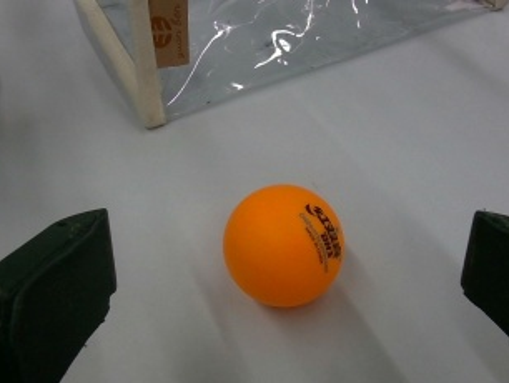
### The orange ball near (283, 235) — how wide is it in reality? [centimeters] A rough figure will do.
Around 4 cm, I'd say.

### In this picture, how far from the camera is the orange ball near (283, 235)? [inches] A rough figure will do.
Depth: 4 in.

